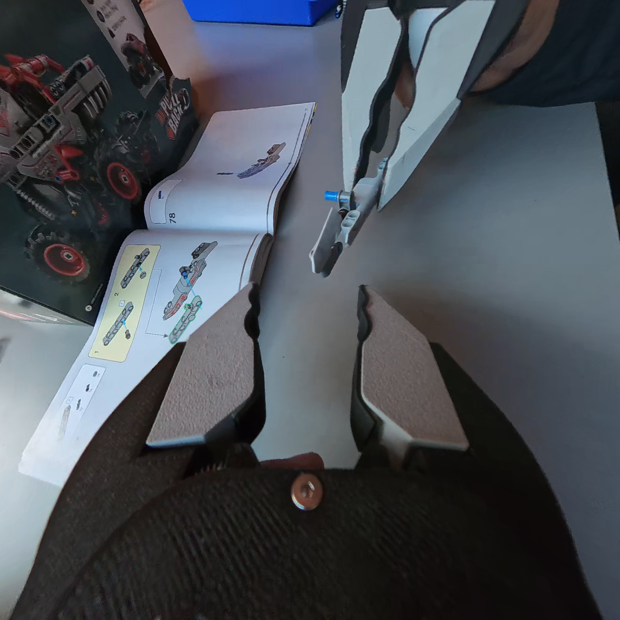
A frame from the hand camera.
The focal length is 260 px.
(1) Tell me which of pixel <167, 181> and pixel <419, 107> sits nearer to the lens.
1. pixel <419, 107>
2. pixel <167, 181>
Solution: 1
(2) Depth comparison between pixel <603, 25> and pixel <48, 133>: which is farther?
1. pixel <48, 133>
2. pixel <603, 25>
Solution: 2
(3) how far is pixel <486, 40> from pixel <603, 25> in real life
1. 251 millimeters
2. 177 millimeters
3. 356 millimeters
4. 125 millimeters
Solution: 2
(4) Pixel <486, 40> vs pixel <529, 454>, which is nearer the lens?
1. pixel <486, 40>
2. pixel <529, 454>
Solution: 2
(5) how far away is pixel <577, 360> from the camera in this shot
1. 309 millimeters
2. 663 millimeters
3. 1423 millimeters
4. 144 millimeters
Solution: 4
